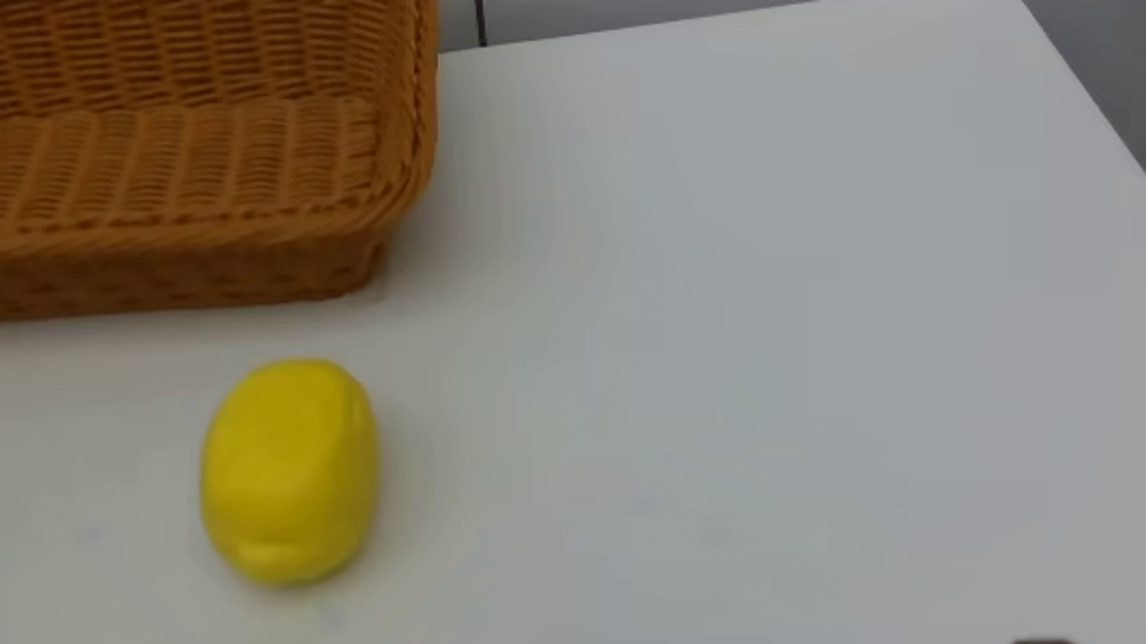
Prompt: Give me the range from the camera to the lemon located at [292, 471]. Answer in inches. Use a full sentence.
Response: From where the picture was taken, the lemon located at [292, 471] is about 16.5 in away.

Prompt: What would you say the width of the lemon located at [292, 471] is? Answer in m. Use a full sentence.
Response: Side to side, the width of the lemon located at [292, 471] is about 0.061 m.

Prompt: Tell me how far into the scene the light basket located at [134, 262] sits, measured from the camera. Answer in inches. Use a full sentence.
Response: The light basket located at [134, 262] has a depth from the camera of 20.3 in.

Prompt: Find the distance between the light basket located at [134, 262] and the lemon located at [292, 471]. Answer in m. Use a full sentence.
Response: Taking depth into account, the light basket located at [134, 262] and the lemon located at [292, 471] are 0.146 m apart.

